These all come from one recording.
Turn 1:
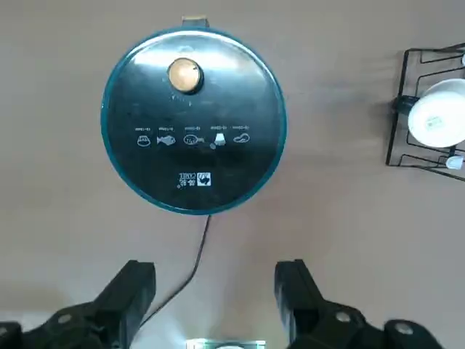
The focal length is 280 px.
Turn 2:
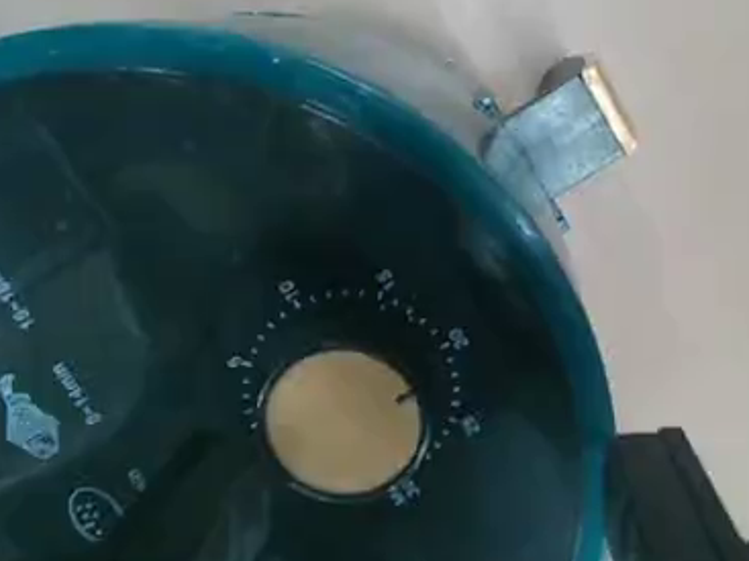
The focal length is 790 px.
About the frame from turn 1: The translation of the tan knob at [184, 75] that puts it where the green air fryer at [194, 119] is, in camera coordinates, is 0.005 m right, 0.038 m down and 0.030 m forward.
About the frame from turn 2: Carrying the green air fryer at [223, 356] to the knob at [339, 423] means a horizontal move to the right in the frame.
